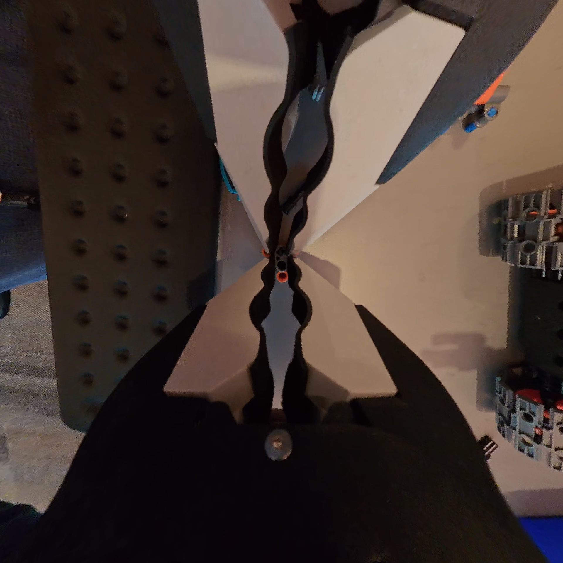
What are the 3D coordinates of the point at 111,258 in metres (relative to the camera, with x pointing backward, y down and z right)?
(-0.137, -0.014, -0.099)

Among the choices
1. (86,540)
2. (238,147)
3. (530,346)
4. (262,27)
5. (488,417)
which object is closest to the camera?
(86,540)

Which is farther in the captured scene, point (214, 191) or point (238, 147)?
point (214, 191)

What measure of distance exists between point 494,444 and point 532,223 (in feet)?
0.527

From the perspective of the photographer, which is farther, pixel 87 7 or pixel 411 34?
pixel 87 7

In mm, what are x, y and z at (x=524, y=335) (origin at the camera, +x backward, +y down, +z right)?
(-150, 34, 155)

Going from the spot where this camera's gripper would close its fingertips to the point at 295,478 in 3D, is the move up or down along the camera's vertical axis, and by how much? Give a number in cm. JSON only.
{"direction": "down", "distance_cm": 5.2}

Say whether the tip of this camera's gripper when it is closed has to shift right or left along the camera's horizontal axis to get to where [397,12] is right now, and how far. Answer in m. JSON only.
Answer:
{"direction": "right", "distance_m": 0.026}

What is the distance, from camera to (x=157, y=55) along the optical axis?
0.116 meters

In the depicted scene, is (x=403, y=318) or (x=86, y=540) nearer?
(x=86, y=540)

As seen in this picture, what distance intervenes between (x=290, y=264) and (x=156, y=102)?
10.7cm

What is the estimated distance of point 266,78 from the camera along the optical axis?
0.223ft

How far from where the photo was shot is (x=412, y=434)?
0.055 meters

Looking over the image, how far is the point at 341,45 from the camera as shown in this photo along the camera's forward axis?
0.073 meters

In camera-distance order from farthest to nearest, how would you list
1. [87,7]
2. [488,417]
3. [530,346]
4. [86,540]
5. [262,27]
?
[488,417] > [530,346] > [87,7] > [262,27] > [86,540]

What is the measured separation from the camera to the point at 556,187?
0.467 feet

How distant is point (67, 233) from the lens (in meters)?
0.135

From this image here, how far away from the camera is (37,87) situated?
0.120 metres

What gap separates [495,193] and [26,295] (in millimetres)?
1440

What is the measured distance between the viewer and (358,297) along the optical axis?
16.0cm

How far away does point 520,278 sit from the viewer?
0.505ft

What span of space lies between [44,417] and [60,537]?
1597mm

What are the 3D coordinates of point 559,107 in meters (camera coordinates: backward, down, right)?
(-0.134, -0.099, 0.157)

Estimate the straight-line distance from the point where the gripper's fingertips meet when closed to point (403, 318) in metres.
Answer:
0.093

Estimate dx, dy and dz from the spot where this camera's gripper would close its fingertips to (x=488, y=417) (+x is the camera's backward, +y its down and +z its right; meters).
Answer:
(-0.023, 0.116, 0.153)

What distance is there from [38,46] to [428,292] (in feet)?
0.833

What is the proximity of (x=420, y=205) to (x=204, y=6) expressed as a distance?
0.139m
